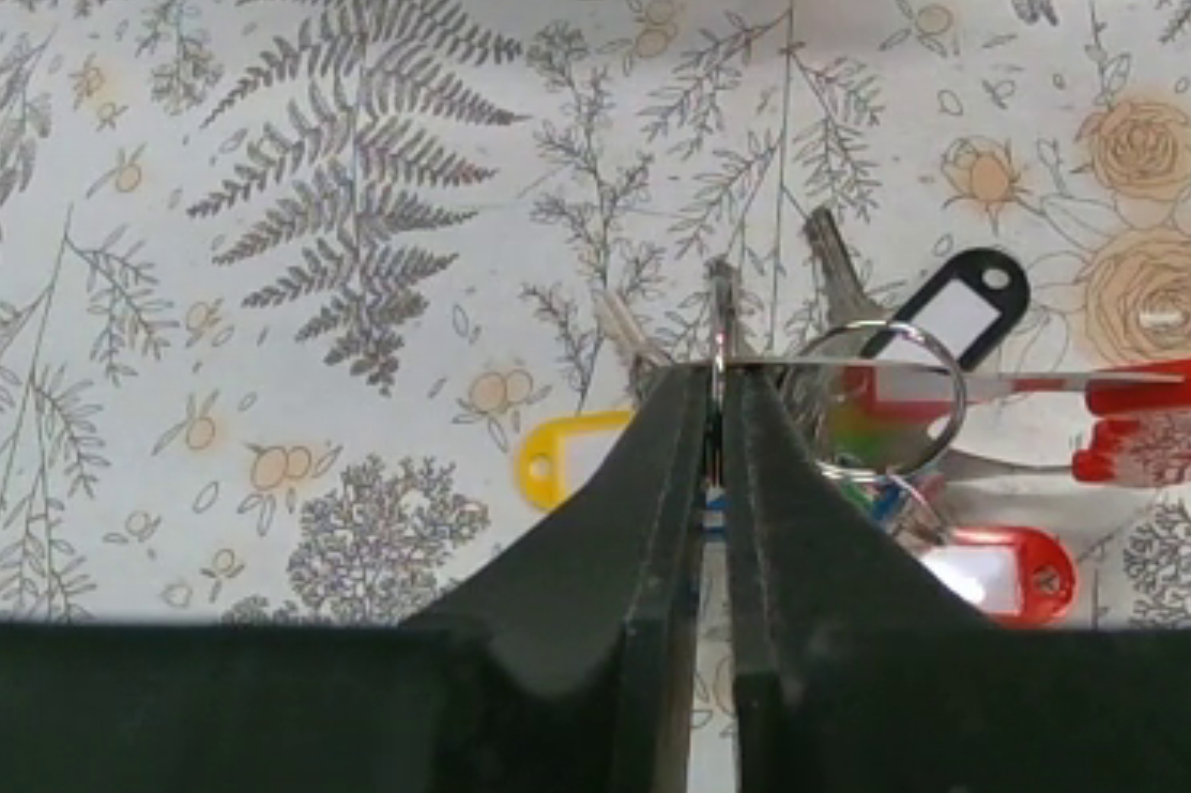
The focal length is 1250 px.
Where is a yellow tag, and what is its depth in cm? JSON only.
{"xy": [563, 451], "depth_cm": 29.8}
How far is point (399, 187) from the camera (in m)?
0.342
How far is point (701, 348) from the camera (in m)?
0.304
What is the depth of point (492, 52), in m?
0.354
